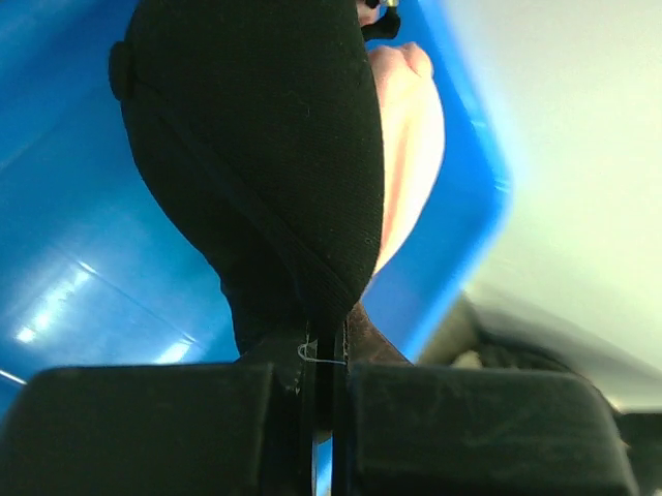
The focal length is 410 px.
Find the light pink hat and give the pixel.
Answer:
(408, 134)

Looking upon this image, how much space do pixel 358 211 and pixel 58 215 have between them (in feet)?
0.819

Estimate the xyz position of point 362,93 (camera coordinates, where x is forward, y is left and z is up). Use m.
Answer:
(0.103, -0.008, 0.040)

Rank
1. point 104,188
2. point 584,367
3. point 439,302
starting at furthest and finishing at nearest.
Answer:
1. point 584,367
2. point 439,302
3. point 104,188

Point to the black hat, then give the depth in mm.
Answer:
[248,155], 102 mm

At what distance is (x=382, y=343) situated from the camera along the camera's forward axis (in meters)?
0.093

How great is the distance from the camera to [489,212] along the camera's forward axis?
1.152 feet

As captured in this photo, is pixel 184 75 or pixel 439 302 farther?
pixel 439 302

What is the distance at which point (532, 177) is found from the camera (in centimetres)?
33.5

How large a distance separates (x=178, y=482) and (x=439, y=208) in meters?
0.365

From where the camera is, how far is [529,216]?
37.4cm

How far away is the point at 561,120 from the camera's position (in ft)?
0.918

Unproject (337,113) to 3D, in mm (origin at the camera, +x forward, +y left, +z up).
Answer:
(101, -2, 34)

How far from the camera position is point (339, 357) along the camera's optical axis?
0.085 m

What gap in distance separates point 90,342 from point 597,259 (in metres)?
0.422

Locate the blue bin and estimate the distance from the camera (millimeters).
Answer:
(62,258), 273 millimeters

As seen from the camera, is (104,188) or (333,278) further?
(104,188)

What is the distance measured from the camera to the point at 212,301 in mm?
341

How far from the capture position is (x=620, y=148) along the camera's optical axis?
26.7 cm

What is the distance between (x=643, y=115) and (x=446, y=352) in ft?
1.288
